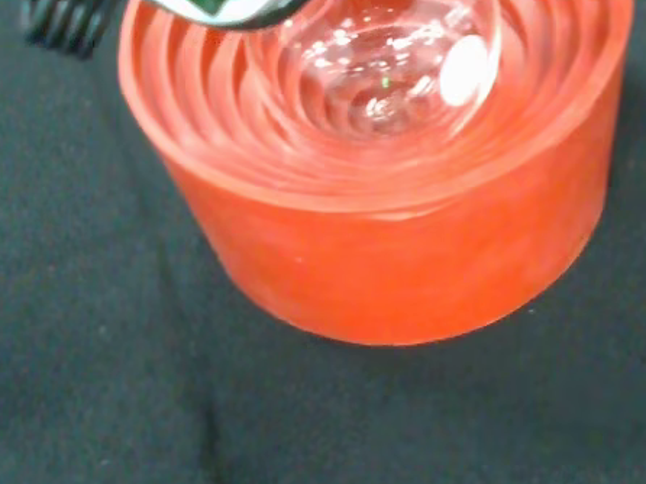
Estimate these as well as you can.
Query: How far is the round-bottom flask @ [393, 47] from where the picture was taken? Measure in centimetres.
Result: about 15.7 cm
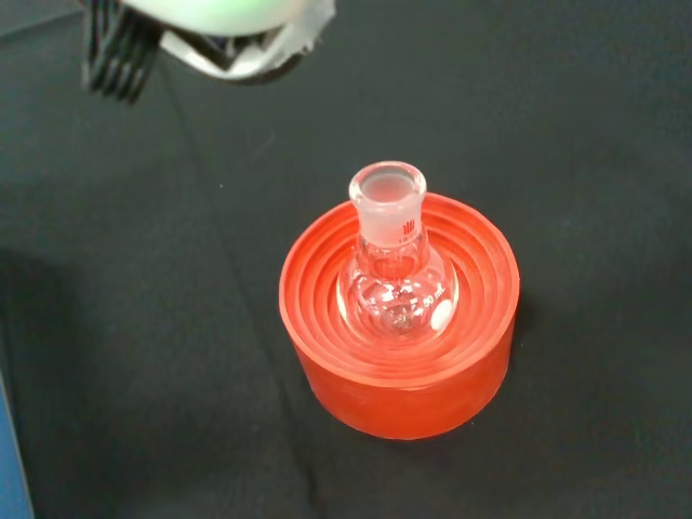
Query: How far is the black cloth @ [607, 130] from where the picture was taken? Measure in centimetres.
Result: about 36.5 cm
